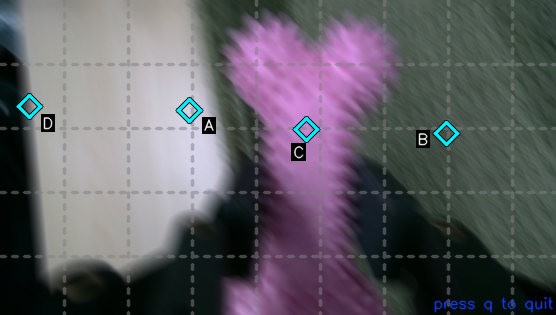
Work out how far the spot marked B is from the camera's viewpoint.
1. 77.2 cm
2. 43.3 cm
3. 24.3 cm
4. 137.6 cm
3.
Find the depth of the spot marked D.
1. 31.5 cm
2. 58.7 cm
1.
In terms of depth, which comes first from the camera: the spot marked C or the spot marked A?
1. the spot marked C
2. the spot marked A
1.
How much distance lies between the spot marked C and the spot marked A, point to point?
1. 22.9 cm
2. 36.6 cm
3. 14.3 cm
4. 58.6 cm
1.
